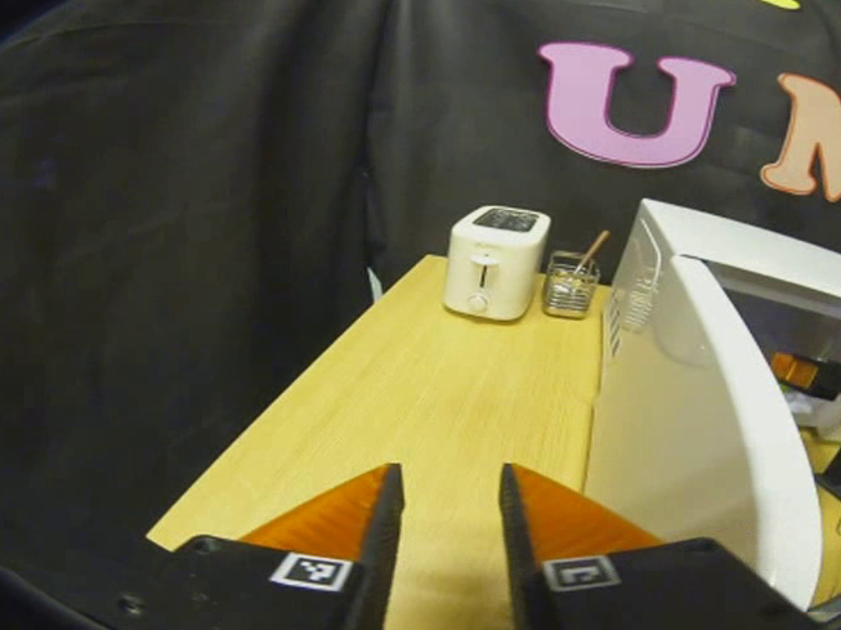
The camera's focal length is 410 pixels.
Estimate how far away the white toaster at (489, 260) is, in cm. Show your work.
Physical size: about 12.9 cm
Opposite edges: (447, 252), (538, 270)
Size in the image = sqrt((538 - 447)^2 + (270 - 252)^2) = 93 px
Distance = focal length * physical size / size in the image = 410 * 12.9 / 93 = 56.9 cm
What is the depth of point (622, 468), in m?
0.28
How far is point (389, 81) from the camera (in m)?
0.62
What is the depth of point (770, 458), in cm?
11.4
